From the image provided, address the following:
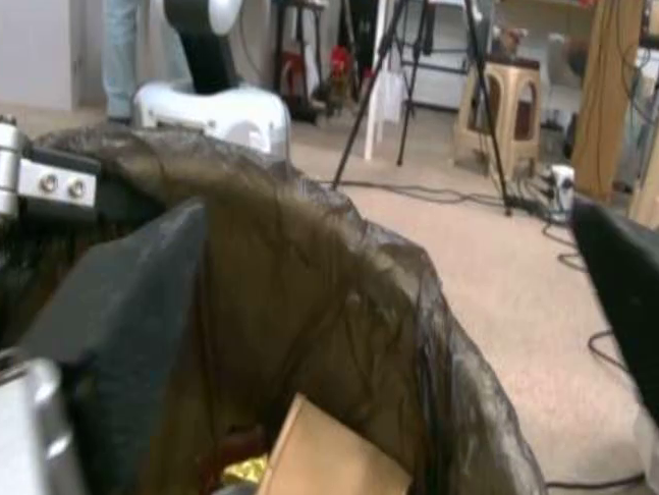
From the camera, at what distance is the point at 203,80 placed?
1778 mm

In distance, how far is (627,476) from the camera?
0.735m

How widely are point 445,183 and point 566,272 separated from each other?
0.820 meters

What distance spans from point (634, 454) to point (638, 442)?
0.023 meters

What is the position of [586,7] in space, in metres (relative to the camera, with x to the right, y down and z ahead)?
(1.353, -0.948, 2.521)

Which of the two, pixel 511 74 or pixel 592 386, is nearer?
pixel 592 386

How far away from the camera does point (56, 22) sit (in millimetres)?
2316

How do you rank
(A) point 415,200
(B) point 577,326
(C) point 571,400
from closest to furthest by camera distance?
(C) point 571,400, (B) point 577,326, (A) point 415,200

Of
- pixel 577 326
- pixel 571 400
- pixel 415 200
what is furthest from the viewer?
pixel 415 200

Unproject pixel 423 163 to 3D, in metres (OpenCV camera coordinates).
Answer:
(0.485, -0.327, 2.549)

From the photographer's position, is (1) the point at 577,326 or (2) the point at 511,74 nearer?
(1) the point at 577,326

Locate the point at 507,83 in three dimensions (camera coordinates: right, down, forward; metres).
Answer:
(0.855, -0.592, 2.328)

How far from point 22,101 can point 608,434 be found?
102.77 inches

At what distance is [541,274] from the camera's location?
1.426 metres

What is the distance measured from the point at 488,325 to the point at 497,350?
101 mm

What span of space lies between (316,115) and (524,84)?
1262 millimetres

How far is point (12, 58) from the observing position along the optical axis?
92.17 inches

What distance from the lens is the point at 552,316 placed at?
1.190 m

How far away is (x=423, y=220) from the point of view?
173.3 centimetres

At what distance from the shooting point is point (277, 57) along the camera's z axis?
2.936 metres

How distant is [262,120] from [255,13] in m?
0.970

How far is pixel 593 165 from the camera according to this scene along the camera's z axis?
7.290 ft
